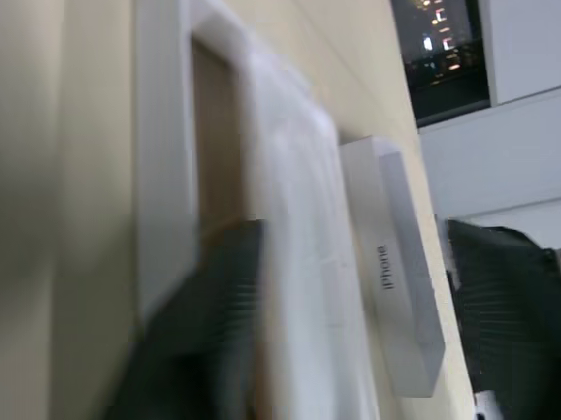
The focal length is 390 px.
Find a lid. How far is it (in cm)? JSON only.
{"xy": [397, 283], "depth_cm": 28.9}
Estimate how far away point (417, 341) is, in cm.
28.9
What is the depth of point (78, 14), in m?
0.108
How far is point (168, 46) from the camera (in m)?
0.117
